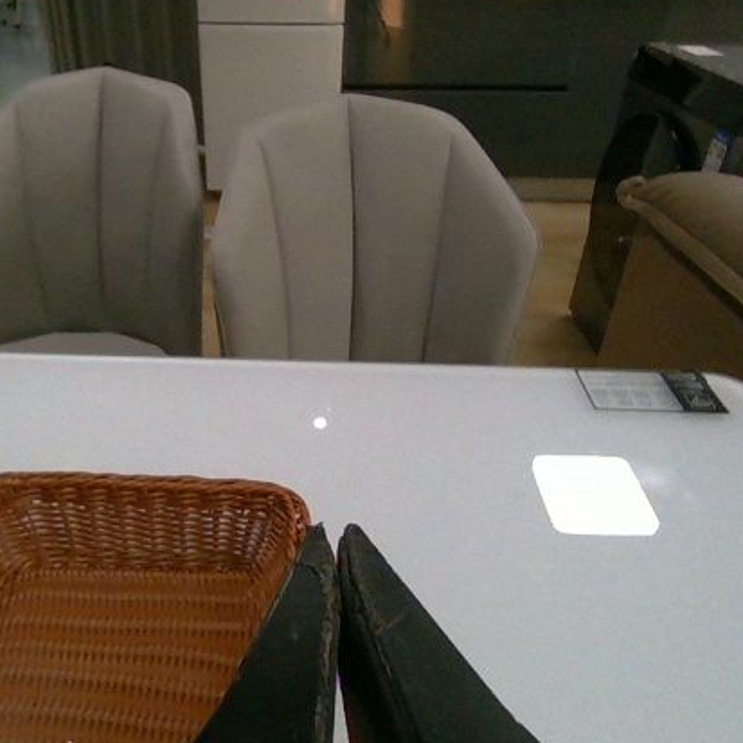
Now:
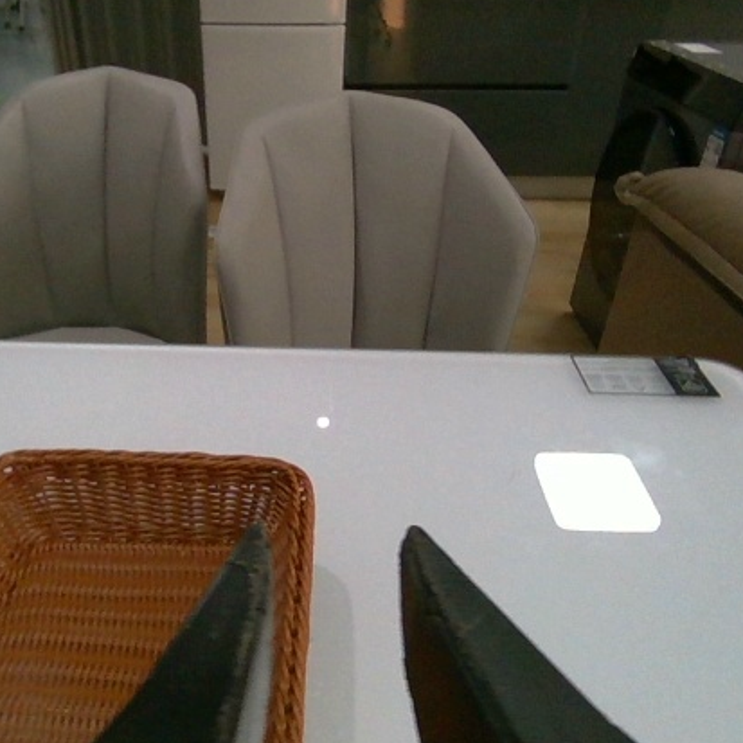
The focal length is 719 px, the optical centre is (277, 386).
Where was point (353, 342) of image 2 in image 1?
[351, 353]
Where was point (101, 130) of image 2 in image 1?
[95, 133]
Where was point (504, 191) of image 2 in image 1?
[505, 196]
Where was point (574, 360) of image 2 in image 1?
[579, 374]
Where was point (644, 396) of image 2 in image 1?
[651, 413]
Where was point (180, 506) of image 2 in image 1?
[172, 531]
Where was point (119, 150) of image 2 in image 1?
[113, 153]
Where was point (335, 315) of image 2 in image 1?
[333, 323]
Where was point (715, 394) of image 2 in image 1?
[723, 411]
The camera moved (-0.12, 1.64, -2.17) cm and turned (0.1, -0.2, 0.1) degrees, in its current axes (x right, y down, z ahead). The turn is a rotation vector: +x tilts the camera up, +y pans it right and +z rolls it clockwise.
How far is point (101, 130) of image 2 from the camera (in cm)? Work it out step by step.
Same point in image 1: (95, 133)
Lens distortion: small
Without the rotation = (95, 133) rotated by (-0.1, 0.2, -0.1) degrees = (97, 135)
Parallax in y = 135 - 130 = 5 px, too small to triangulate
Depth ≈ 118.5 cm
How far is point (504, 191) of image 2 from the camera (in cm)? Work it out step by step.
Same point in image 1: (505, 196)
Lens distortion: small
Without the rotation = (505, 196) rotated by (-0.1, 0.2, -0.1) degrees = (507, 197)
Parallax in y = 197 - 191 = 6 px, too small to triangulate
Depth ≈ 100.1 cm
